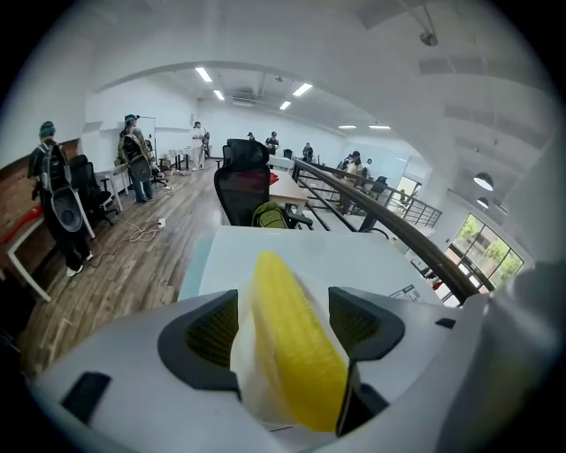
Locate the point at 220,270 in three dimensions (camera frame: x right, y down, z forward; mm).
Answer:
(-81, 56, 156)

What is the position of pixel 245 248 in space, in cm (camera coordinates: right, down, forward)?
(-5.9, 3.3, 19.7)

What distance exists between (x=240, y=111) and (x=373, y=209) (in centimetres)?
665.5

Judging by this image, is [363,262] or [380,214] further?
[380,214]

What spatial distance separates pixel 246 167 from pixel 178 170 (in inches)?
176.58

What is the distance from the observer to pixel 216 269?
15.7cm

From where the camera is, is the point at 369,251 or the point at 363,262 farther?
the point at 369,251

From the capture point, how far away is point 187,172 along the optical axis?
3.65 metres

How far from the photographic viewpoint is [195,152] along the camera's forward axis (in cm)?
367.4

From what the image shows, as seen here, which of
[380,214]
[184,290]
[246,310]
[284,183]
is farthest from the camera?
[284,183]

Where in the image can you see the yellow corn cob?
(292, 345)

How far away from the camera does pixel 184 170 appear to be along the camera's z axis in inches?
145.49

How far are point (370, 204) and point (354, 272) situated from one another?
0.64 metres

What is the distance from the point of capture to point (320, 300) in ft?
0.47

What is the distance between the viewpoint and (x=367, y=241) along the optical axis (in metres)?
0.28

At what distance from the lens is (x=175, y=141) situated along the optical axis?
350.0cm

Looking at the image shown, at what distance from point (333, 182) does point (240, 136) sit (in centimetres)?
602.8

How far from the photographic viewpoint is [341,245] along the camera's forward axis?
9.80 inches
